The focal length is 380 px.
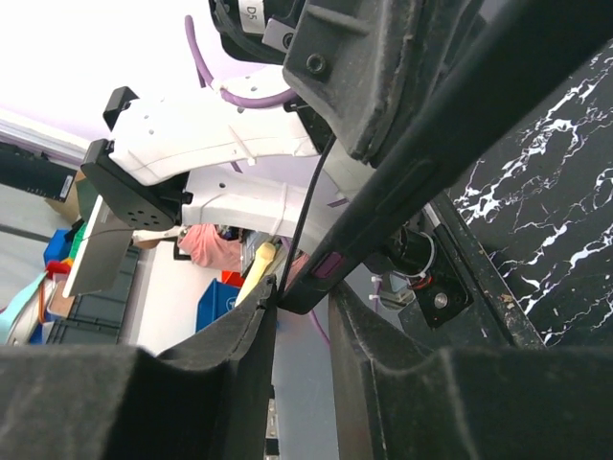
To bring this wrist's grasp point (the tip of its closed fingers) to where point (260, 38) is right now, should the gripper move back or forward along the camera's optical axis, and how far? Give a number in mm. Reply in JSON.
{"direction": "forward", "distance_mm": 67}

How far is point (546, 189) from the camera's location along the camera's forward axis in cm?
40.7

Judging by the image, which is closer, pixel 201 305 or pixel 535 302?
pixel 535 302

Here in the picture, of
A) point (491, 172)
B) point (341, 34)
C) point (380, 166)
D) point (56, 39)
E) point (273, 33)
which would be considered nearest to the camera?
point (380, 166)

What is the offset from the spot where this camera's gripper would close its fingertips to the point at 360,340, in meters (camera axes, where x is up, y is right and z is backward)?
(-0.004, 0.013, 0.066)

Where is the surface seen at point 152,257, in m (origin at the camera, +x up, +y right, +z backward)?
(-0.169, -1.114, -2.704)

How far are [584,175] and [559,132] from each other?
0.215 ft

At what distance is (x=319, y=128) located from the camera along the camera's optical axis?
0.268m

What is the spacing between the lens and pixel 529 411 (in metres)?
0.031

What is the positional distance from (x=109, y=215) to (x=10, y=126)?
284mm

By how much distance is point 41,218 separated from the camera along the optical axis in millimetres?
2858

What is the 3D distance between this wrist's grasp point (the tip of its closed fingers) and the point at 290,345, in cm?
67.5

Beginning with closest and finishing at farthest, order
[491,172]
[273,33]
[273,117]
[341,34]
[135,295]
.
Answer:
[341,34], [273,33], [273,117], [491,172], [135,295]

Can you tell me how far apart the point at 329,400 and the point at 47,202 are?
3135mm

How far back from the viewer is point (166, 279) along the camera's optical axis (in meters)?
2.642

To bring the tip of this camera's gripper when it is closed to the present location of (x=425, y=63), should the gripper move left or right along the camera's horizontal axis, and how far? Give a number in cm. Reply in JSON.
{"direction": "right", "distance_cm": 2.4}

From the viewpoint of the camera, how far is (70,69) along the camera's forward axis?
1.907 feet

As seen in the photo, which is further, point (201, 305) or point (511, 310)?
point (201, 305)

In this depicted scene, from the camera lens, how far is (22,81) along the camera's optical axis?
0.584 metres

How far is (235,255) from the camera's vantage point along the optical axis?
1.423m

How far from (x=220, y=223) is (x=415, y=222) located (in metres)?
0.301

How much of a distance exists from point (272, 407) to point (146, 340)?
181.3cm

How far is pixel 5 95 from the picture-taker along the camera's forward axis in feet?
1.949

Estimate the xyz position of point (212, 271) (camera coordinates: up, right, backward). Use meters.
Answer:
(-0.288, -0.724, -2.867)

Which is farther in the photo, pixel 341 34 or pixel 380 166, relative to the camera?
pixel 341 34

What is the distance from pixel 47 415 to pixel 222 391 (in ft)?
0.073

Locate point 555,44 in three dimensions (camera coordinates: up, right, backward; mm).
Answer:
(21, 27, -41)
